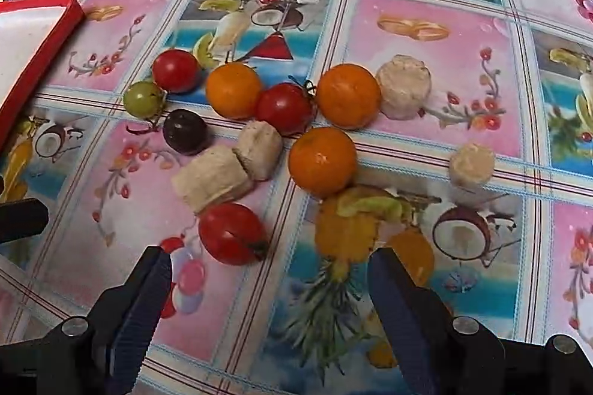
Measuring how far the red tomato at (232, 232) is from the green fruit at (142, 98), with the tape's end hooked on the green fruit at (142, 98), which way does the tape run across the photo: right or left? Answer: Right.
Someone behind the camera has a finger on the orange at (322, 159). Should I tell them to slide it right or left to reach the green fruit at (142, 98)? Answer: Left.
Would a person facing the camera see the red tomato at (232, 232) to the right of the orange at (322, 159)? Answer: Yes.
If someone viewed this photo upside down, would the orange at (322, 159) look higher than the green fruit at (142, 98) to them? Answer: Yes.
